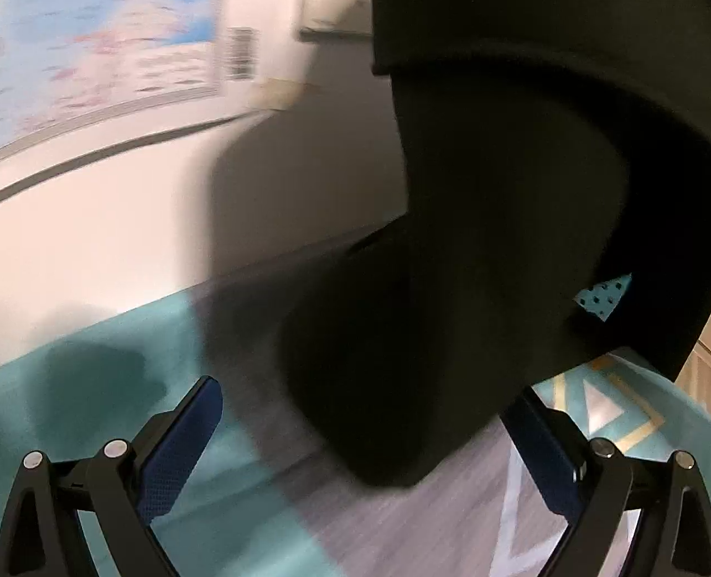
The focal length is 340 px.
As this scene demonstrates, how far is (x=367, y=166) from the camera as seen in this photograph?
0.748 ft

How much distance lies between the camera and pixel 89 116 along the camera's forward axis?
0.101 m

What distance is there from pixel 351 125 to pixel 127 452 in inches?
8.18

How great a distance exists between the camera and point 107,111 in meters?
0.106

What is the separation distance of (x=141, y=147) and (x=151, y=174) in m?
0.016

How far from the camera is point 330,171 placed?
21.1cm

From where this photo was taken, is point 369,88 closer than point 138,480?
No

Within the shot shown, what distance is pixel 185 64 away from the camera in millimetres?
118

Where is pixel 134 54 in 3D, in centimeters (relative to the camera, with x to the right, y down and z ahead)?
(-9.9, -10.2, 9.9)

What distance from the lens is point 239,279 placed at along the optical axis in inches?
7.83

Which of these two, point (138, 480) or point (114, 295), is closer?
point (138, 480)

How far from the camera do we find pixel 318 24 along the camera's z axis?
0.473 ft

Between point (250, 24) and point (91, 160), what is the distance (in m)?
0.101

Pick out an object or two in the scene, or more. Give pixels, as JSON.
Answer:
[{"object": "large black garment", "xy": [495, 233]}]

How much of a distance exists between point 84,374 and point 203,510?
0.105 m

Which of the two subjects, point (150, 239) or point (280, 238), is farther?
point (280, 238)

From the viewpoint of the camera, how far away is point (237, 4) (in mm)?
113

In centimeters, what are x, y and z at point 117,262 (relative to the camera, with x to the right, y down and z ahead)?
(-12.6, -1.3, 14.8)
